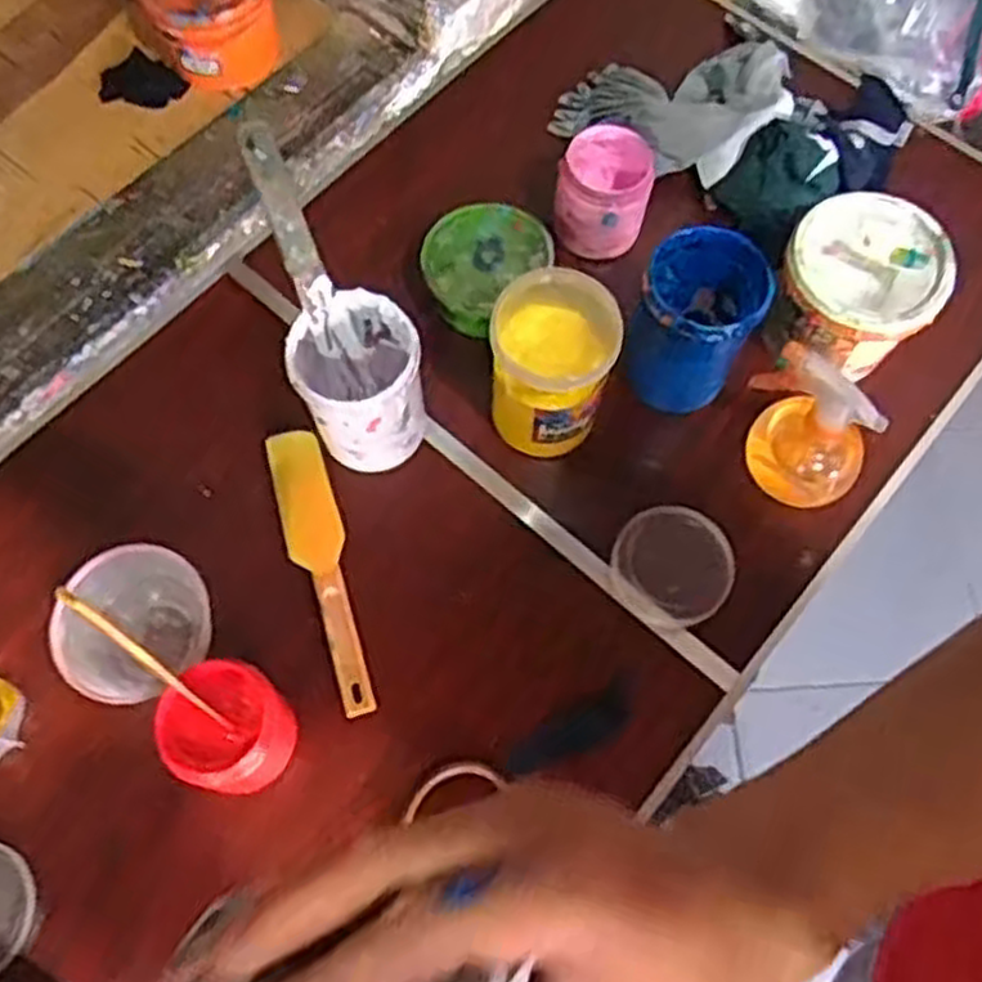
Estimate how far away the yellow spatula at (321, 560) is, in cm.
79.6
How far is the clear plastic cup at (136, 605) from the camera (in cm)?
75.0
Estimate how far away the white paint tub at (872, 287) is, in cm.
82.1
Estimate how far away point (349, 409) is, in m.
0.73
